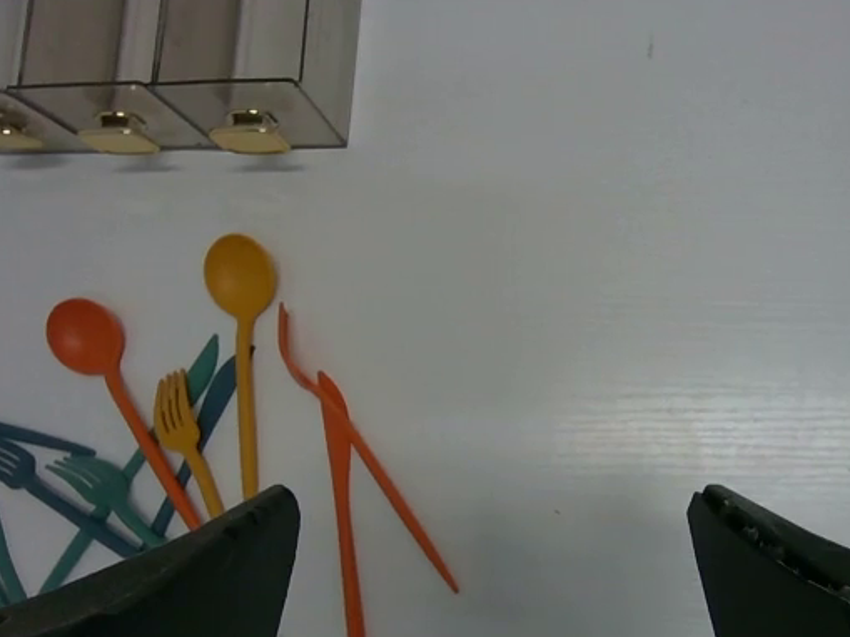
Comparing the thin orange utensil near (303, 380) with the teal handle near (199, 377), the object farther away from the gripper's fingertips is the teal handle.
In this image, the closer of the yellow handle near (247, 418) and the red-orange utensil near (84, 333) to the gripper's fingertips is the yellow handle.
